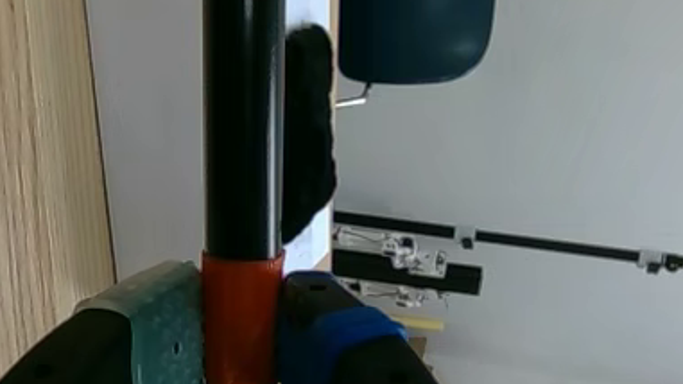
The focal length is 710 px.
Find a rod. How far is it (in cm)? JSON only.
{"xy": [241, 65], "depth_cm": 10.5}
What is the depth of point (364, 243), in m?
1.992
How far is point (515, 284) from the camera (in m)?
2.116
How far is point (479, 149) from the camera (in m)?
1.648
